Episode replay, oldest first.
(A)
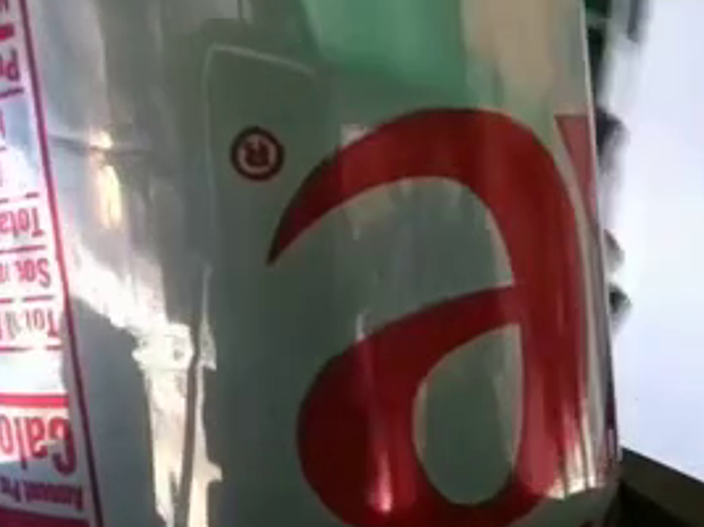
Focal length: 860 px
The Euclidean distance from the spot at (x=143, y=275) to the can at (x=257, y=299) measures 0.3 inches.
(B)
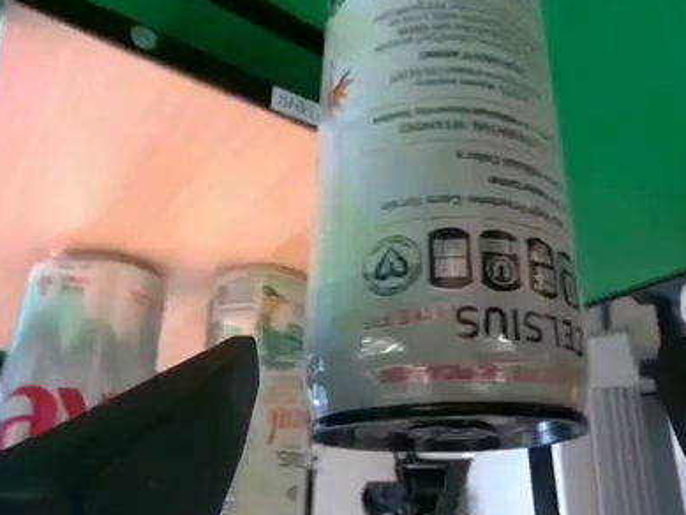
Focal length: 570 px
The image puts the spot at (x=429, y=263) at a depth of 3.9 inches.
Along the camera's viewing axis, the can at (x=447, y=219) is 4.0 inches out.
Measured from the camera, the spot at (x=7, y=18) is 6.7 inches away.
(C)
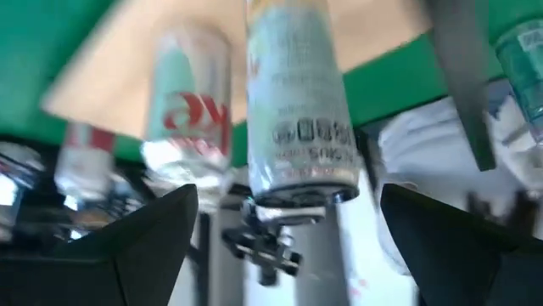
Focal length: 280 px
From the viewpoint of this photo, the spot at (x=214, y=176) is 8.0 inches away.
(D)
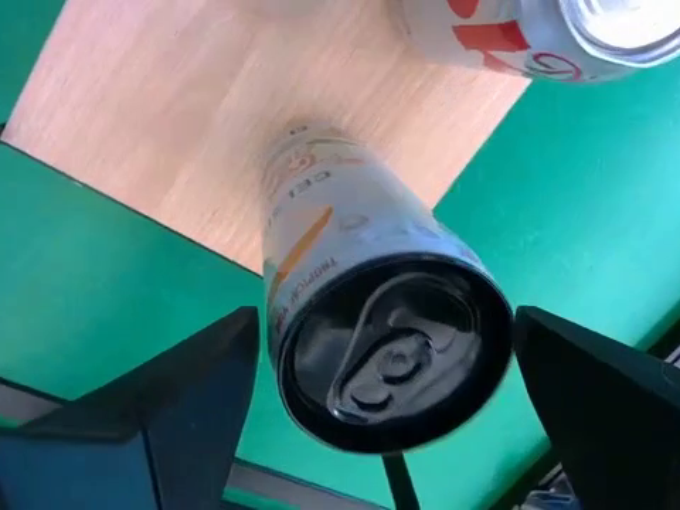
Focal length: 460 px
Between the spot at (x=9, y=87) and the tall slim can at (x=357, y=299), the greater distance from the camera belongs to the spot at (x=9, y=87).
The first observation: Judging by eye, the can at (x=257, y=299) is 2.5 inches from the camera.
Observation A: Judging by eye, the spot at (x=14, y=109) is 2.5 inches from the camera.
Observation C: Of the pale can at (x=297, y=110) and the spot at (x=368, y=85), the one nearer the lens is the pale can at (x=297, y=110).
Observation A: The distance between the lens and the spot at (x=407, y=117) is 2.6 inches.
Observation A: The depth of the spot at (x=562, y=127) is 2.9 inches.
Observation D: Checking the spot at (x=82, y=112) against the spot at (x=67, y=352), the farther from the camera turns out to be the spot at (x=67, y=352).
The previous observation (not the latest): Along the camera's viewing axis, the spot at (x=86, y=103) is 13.2 inches out.
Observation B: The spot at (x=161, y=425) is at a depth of 3.0 inches.
